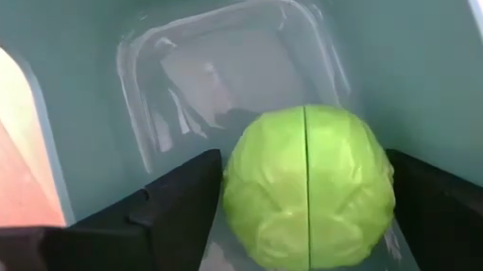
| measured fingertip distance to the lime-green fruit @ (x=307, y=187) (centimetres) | 3 |
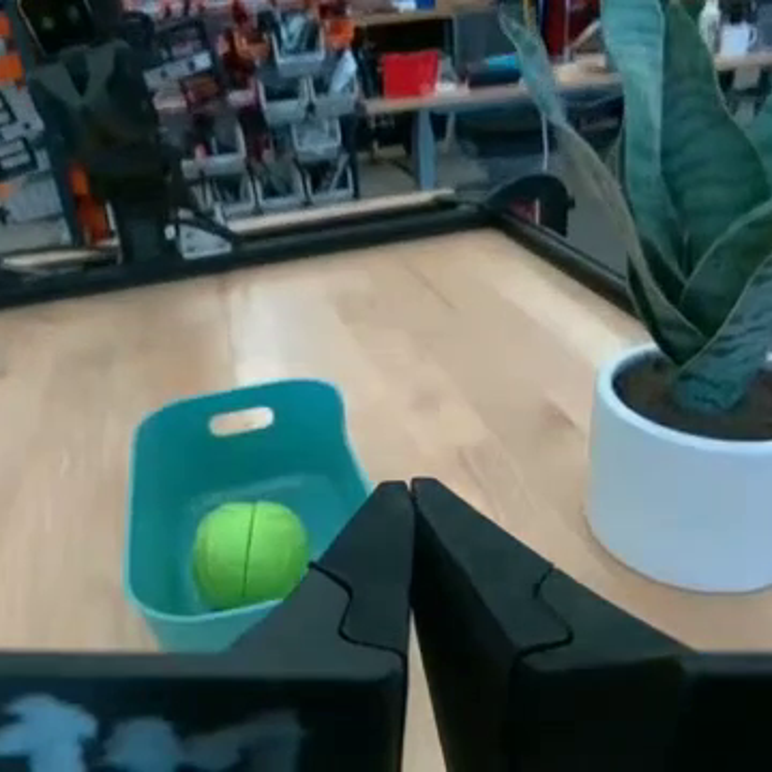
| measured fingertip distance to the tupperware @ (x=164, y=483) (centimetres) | 26 |
